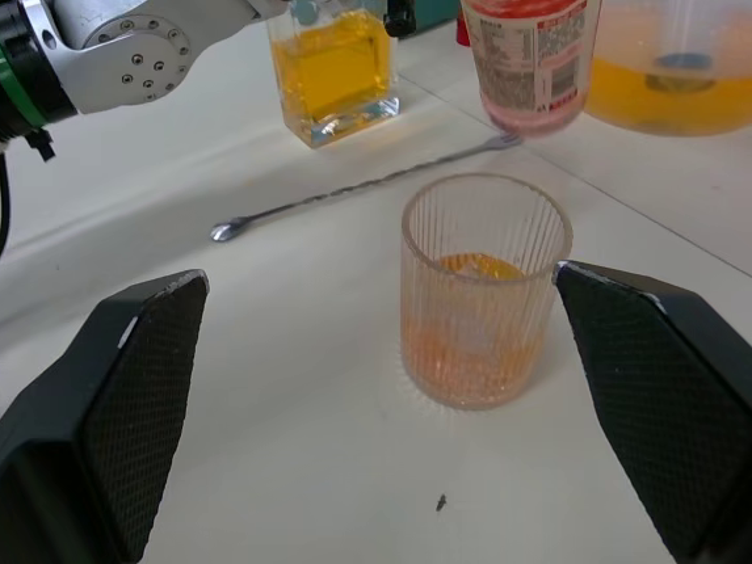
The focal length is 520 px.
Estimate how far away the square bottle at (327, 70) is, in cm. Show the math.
Physical span ≈ 9.2 cm
Opposite edges: (277, 80), (390, 58)
Apparent span = sqrt((390 - 277)^2 + (80 - 58)^2) = 115 px
Depth = focal length * physical span / apparent span = 520 * 9.2 / 115 = 41.6 cm
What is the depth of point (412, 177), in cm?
38.5
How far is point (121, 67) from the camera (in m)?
0.248
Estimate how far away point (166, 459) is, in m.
0.079
